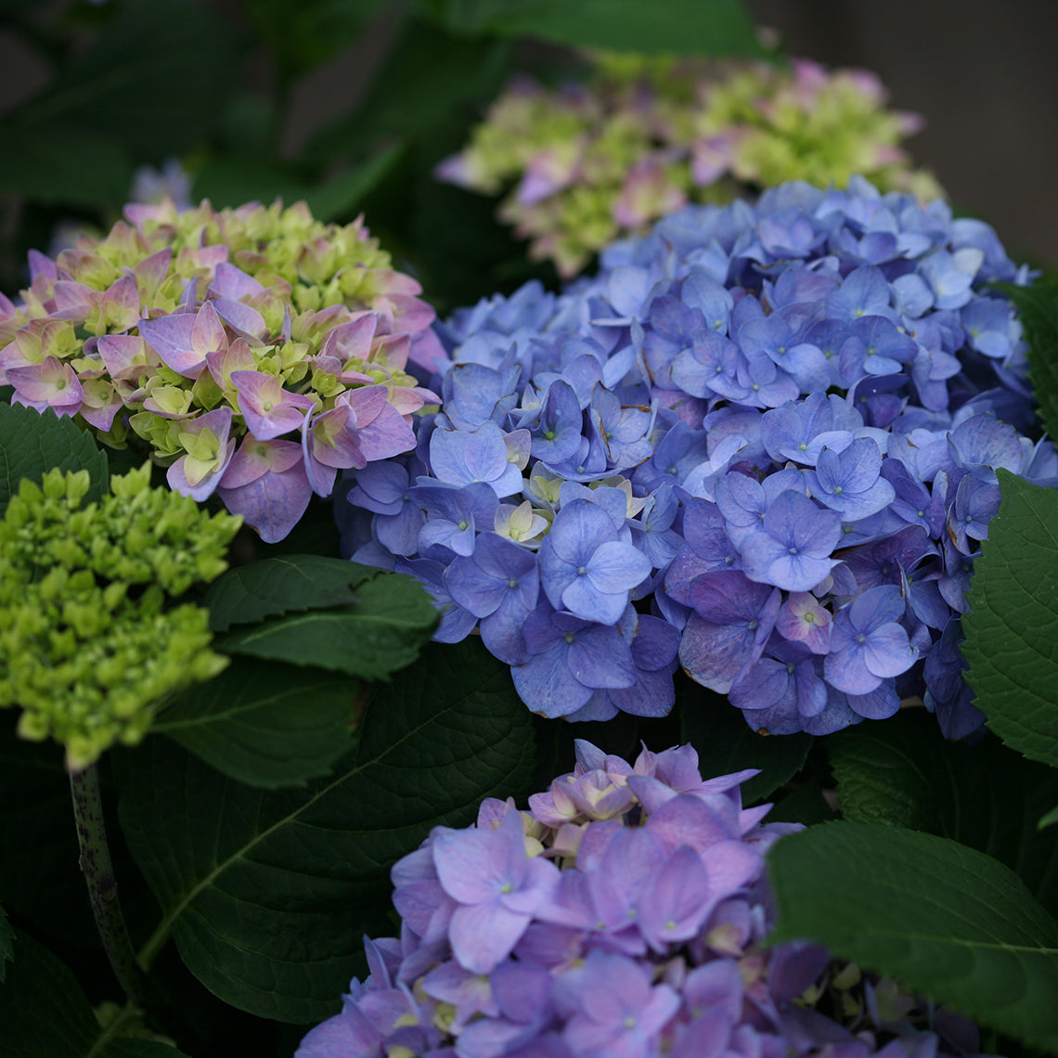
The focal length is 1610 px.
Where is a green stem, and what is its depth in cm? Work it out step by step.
Pixel: (104, 883)
Edges: (78, 772), (135, 1005)
Size in pixels = √((135 − 78)² + (1005 − 772)²) = 240 px
Real size ≈ 5.6 cm
Distance from the camera = focal length × real size ÷ size in pixels = 1610 × 5.6 ÷ 240 = 37.6 cm
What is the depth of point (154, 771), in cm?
39.6
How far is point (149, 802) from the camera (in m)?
0.395
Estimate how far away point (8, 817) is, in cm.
42.7
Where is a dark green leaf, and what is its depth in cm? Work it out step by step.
Pixel: (317, 837)
Edges: (146, 954), (514, 694)
Size in pixels = √((514 − 146)² + (954 − 694)²) = 451 px
Real size ≈ 10.8 cm
Distance from the camera = focal length × real size ÷ size in pixels = 1610 × 10.8 ÷ 451 = 38.6 cm
